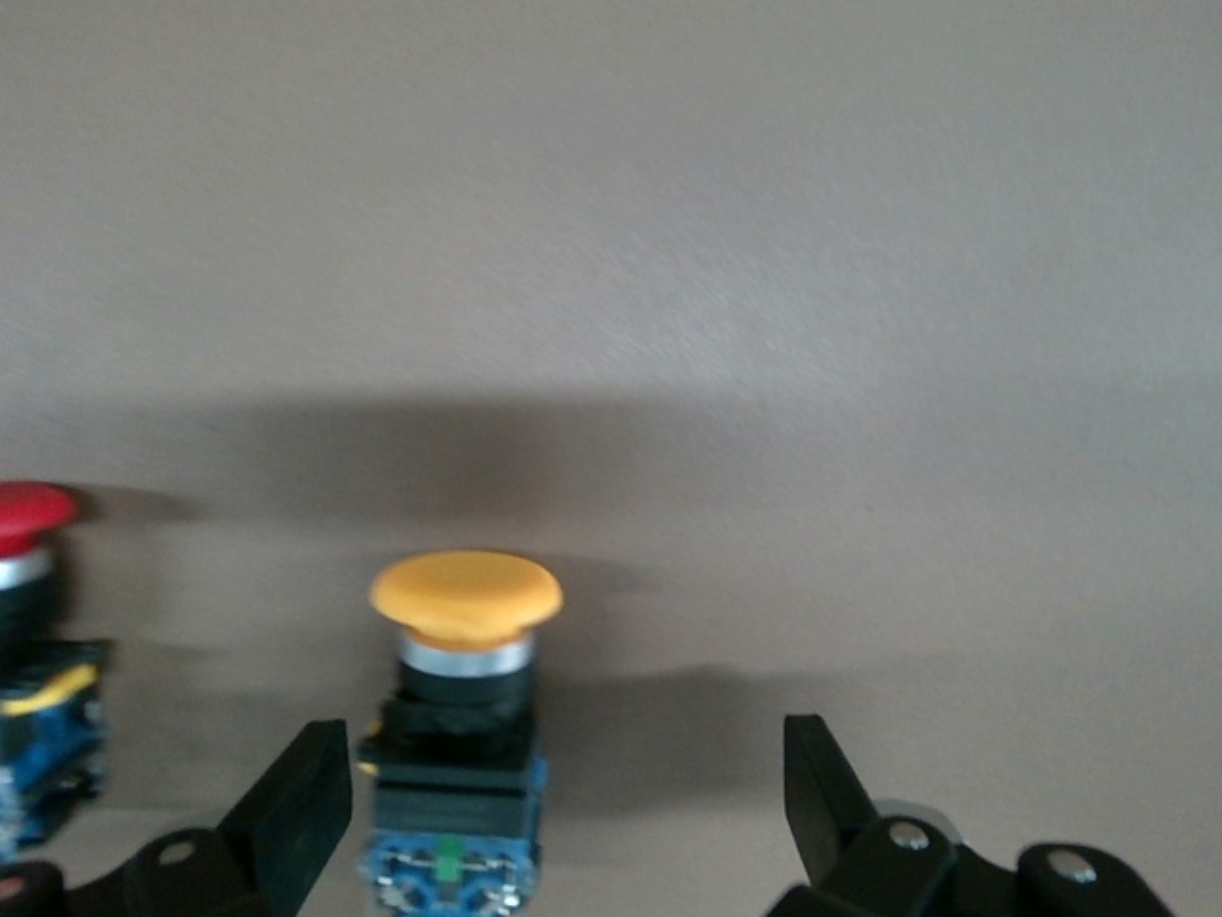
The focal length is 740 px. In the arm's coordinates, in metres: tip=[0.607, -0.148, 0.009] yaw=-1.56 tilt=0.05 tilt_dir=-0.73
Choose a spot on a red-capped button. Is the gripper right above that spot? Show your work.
Red-capped button: at (31, 507)
Going straight down, the gripper lands at: (568, 693)
Error right in the image ≈ -0.118 m
Error up in the image ≈ 0.051 m
Image right, in the arm's axes = (cos(yaw), sin(yaw)) = (cos(-1.56), sin(-1.56)) = (0.011, -1.000)
Image up, in the arm's axes = (-sin(yaw), cos(yaw)) = (1.000, 0.011)
Move = error right × image right + error up × image up = -0.118 × (0.011, -1.000) + 0.051 × (1.000, 0.011) = (0.050, 0.119) m
Target = tip + move = (0.607, -0.148) + (0.050, 0.119) = (0.657, -0.029) m
Length of the move = √(0.050² + 0.119²) = 0.129 m
Lined up (within 0.02 m)? 0.129 ≥ 0.02, so no
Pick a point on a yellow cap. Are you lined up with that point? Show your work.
Yellow cap: at (461, 600)
Going straight down, the gripper lands at: (568, 693)
Error right in the image ≈ -0.023 m
Error up in the image ≈ 0.030 m
Image right, in the arm's axes = (cos(yaw), sin(yaw)) = (cos(-1.56), sin(-1.56)) = (0.011, -1.000)
Image up, in the arm's axes = (-sin(yaw), cos(yaw)) = (1.000, 0.011)
Move = error right × image right + error up × image up = -0.023 × (0.011, -1.000) + 0.030 × (1.000, 0.011) = (0.030, 0.023) m
Target = tip + move = (0.607, -0.148) + (0.030, 0.023) = (0.637, -0.125) m
Length of the move = √(0.030² + 0.023²) = 0.038 m
Lined up (within 0.02 m)? 0.038 ≥ 0.02, so no
